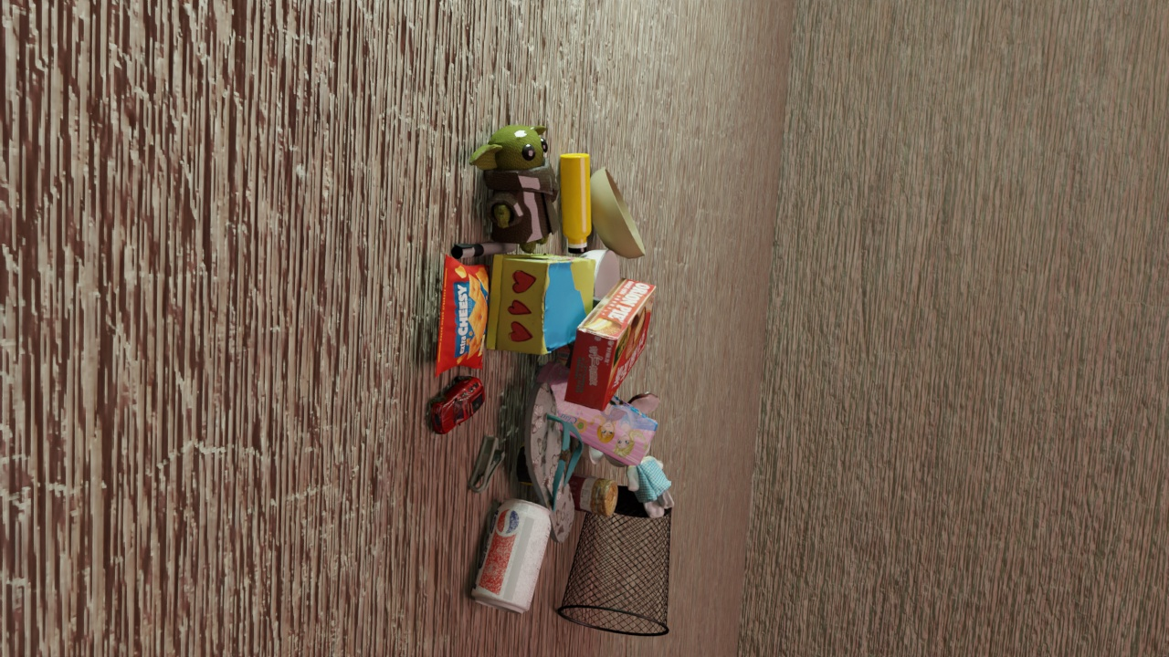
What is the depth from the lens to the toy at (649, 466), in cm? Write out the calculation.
Edge pixels: (636, 395), (655, 518)
Physical size across the line of sight ~ 20.5 cm
Size in pixels = sqrt((655 - 636)**2 + (518 - 395)**2) = 124 px
Focal length ~ 840 px
Distance from the camera = focal length * physical size / size in pixels = 840 * 20.5 / 124 = 138.9 cm
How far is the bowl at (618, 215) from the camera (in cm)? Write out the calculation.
Edge pixels: (594, 171), (633, 258)
Physical size across the line of sight ~ 15.1 cm
Size in pixels = sqrt((633 - 594)**2 + (258 - 171)**2) = 95 px
Distance from the camera = focal length * physical size / size in pixels = 840 * 15.1 / 95 = 133.5 cm
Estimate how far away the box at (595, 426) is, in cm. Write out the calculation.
Edge pixels: (537, 381), (649, 446)
Physical size across the line of sight ~ 19.5 cm
Size in pixels = sqrt((649 - 537)**2 + (446 - 381)**2) = 129 px
Distance from the camera = focal length * physical size / size in pixels = 840 * 19.5 / 129 = 127.0 cm
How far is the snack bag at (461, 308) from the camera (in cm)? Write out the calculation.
Edge pixels: (449, 255), (440, 374)
Physical size across the line of sight ~ 13.6 cm
Size in pixels = sqrt((449 - 440)**2 + (374 - 255)**2) = 119 px
Distance from the camera = focal length * physical size / size in pixels = 840 * 13.6 / 119 = 96.0 cm
